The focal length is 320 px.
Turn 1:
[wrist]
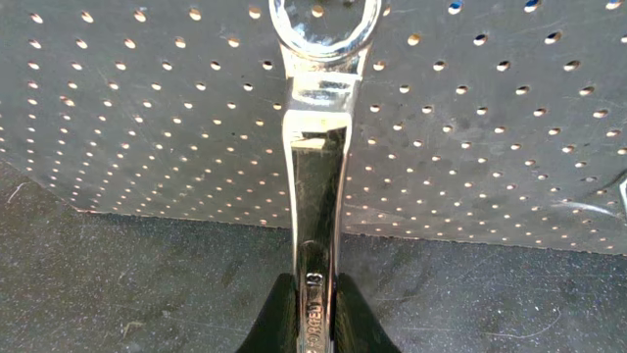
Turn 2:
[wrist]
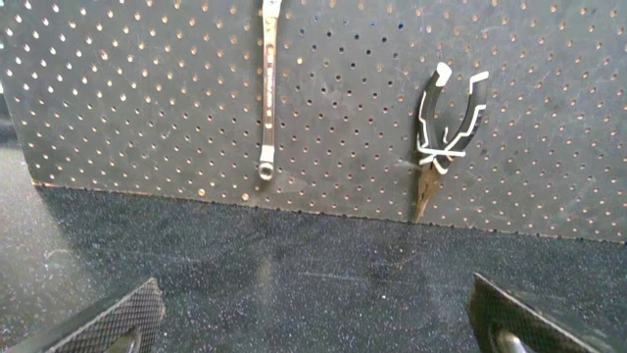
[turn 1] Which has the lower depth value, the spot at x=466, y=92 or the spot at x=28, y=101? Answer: The spot at x=466, y=92.
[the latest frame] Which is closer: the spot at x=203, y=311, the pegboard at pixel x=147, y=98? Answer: The spot at x=203, y=311.
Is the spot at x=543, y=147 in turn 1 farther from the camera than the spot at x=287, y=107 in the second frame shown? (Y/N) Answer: N.
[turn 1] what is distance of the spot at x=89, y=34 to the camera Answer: ~15.0 centimeters.
